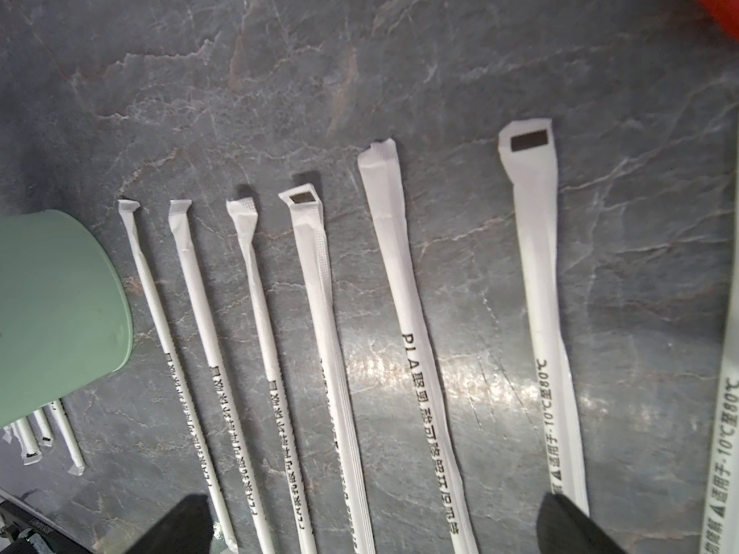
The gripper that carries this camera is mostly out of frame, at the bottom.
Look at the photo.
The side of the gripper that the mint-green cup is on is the left.
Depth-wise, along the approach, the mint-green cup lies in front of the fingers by 4 inches.
